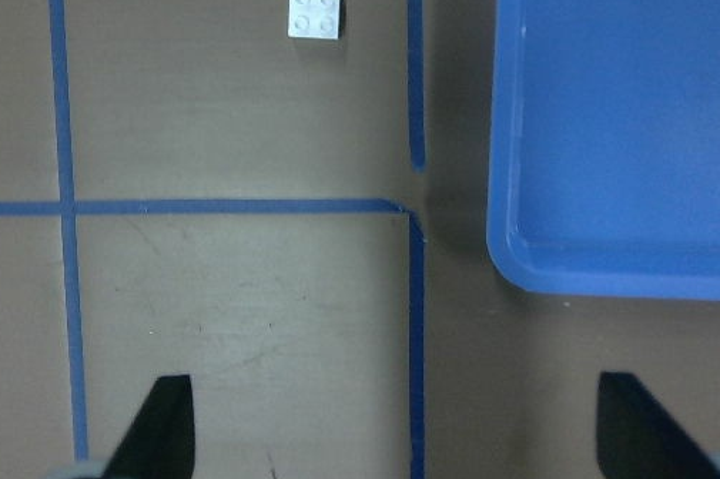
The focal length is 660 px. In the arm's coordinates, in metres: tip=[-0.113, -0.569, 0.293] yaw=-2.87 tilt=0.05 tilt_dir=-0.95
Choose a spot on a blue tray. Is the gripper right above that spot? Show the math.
Blue tray: pixel (646, 137)
Spot straight below the gripper: (376, 198)
Offset right in the picture: about 0.181 m
Offset up in the picture: about 0.039 m
Picture right, in the arm's axes = (cos(yaw), sin(yaw)) = (cos(-2.87), sin(-2.87)) = (-0.963, -0.268)
Picture up, in the arm's axes = (-sin(yaw), cos(yaw)) = (0.268, -0.963)
Move = offset right * picture right + offset up * picture up = 0.181 * (-0.963, -0.268) + 0.039 * (0.268, -0.963) = (-0.164, -0.086) m
Target = tip + move = (-0.113, -0.569) + (-0.164, -0.086) = (-0.277, -0.655) m
Distance to move = sqrt((-0.164)^2 + (-0.086)^2) = 0.185 m
Lined up (within 0.02 m)? 0.185 >= 0.02, so no
